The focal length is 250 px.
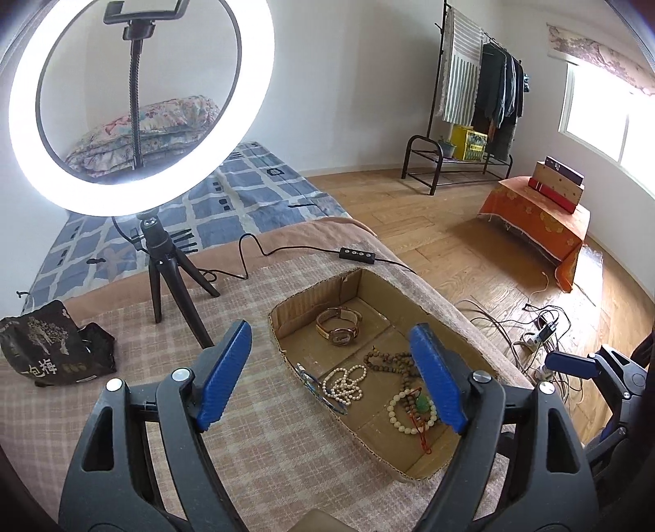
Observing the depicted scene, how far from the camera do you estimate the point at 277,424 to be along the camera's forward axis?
238 mm

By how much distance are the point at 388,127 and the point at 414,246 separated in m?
1.178

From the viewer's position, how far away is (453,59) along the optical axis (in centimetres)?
117.5

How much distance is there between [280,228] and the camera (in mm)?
555

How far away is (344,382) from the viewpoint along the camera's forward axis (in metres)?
0.275

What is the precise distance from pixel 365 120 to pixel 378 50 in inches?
22.53

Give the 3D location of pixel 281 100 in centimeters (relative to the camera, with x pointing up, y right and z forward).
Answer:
(96.0, -28.8, 131.2)

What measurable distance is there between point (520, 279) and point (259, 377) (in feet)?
4.106

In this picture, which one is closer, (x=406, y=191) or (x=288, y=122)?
(x=288, y=122)

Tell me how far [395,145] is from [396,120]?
8.56 inches

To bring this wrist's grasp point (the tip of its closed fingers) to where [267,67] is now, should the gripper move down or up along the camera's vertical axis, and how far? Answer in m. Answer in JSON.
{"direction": "up", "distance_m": 0.206}

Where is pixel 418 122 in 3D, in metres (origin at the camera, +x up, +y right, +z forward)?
(1.171, 0.778, 1.862)

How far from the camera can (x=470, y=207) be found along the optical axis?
1566 mm

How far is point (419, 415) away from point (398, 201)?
1.423m

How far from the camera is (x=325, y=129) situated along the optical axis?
5.162 feet

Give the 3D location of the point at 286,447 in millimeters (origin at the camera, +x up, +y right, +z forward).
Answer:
(-207, -45, 216)

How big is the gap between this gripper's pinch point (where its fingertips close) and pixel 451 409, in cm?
7.9

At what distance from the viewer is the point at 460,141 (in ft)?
5.484

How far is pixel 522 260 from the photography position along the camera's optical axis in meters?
1.112

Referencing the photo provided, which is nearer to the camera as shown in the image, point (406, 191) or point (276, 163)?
point (276, 163)

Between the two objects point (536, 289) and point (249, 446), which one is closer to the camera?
point (249, 446)

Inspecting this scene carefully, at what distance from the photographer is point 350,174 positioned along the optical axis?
5.968ft

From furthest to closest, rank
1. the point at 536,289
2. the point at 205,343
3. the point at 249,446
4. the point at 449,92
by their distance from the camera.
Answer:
1. the point at 449,92
2. the point at 536,289
3. the point at 205,343
4. the point at 249,446

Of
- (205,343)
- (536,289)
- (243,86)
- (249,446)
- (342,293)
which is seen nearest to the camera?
(243,86)

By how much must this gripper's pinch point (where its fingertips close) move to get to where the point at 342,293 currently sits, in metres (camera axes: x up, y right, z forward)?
(-0.018, 0.022, 0.243)

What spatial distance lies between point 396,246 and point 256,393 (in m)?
0.958

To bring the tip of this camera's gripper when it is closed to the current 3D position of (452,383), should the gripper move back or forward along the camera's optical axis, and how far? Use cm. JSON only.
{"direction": "back", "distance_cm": 6.1}
